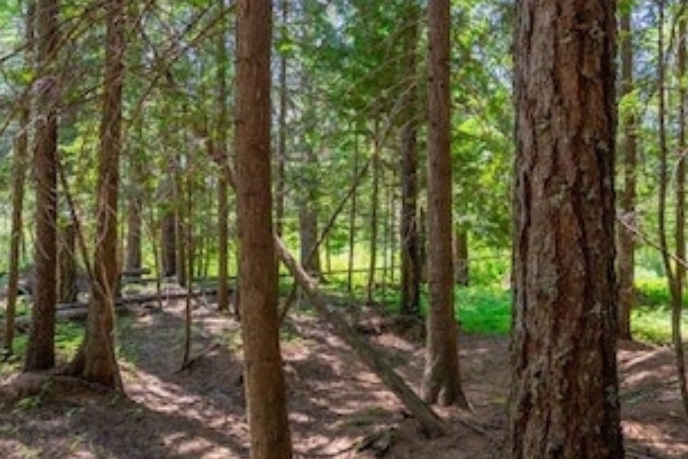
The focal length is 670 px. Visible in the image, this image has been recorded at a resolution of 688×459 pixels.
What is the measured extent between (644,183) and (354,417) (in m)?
8.33

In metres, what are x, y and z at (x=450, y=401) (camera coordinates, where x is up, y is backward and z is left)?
(-1.80, -6.87, -1.10)

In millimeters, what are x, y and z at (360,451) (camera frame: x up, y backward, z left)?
(-2105, -6216, -154)

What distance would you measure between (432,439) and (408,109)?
5.16 metres

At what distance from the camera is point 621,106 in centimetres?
695

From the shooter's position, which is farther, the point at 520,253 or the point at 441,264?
the point at 441,264

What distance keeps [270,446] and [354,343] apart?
67.0 inches

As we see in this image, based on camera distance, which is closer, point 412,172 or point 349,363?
point 349,363

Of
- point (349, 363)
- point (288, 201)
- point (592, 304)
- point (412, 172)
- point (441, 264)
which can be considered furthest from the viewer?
point (288, 201)

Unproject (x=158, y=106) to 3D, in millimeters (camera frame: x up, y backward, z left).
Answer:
(1286, -7083, 1975)

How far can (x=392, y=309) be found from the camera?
1264cm

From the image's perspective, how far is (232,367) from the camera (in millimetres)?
8982

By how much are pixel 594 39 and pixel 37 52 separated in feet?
12.7

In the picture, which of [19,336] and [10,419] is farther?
[19,336]

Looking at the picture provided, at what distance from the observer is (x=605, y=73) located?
9.02ft

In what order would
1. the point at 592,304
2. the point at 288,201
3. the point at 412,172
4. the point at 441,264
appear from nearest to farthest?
the point at 592,304 < the point at 441,264 < the point at 412,172 < the point at 288,201

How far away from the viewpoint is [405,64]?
9636mm

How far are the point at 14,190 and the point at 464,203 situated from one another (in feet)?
22.9

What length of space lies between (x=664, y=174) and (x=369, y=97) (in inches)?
224

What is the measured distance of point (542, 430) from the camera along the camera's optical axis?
2712mm

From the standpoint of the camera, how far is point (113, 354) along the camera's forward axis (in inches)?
315

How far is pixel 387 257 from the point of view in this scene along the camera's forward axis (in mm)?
16693

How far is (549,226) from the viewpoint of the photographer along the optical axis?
8.88 feet
